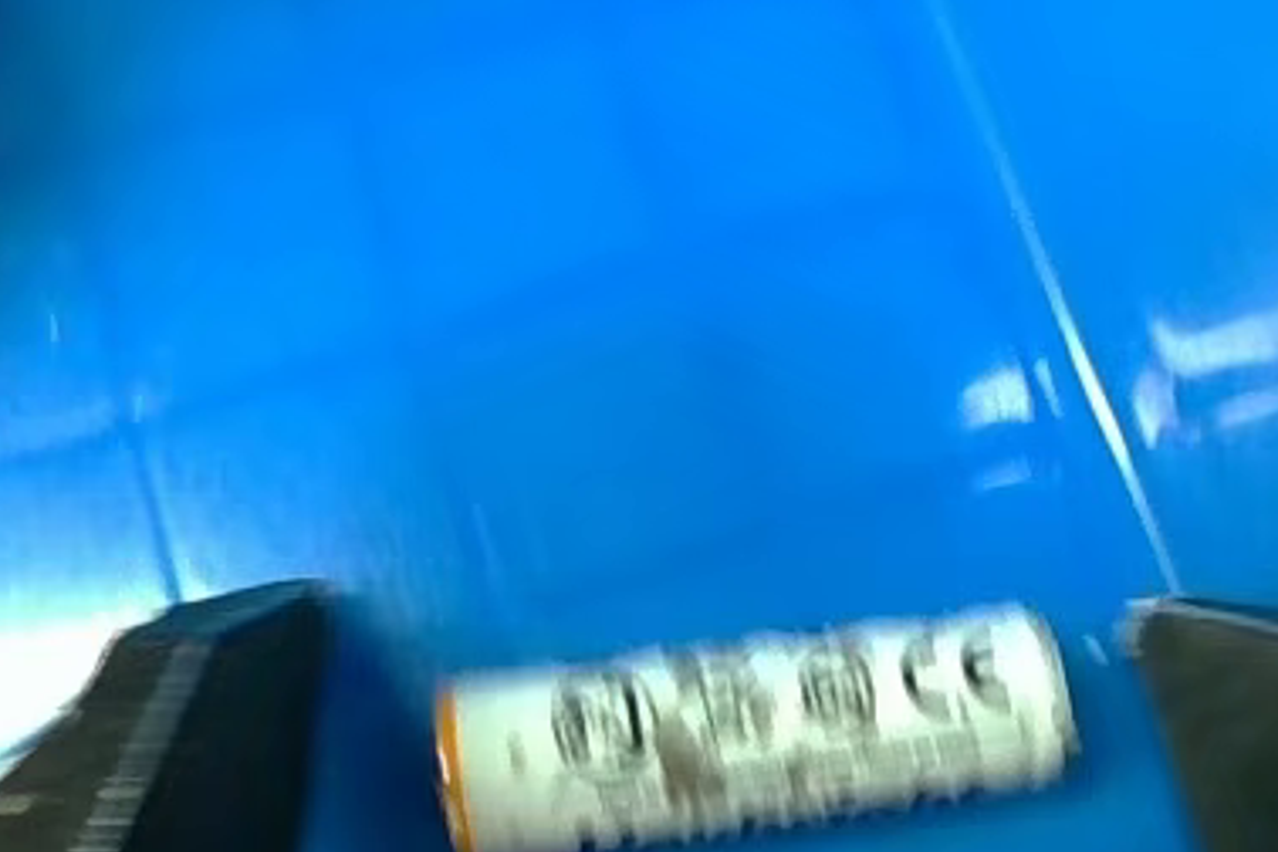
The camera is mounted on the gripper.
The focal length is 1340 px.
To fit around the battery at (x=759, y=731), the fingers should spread 14 mm.
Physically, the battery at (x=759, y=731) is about 47 mm in length.
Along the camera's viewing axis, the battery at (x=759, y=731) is 99 mm out.
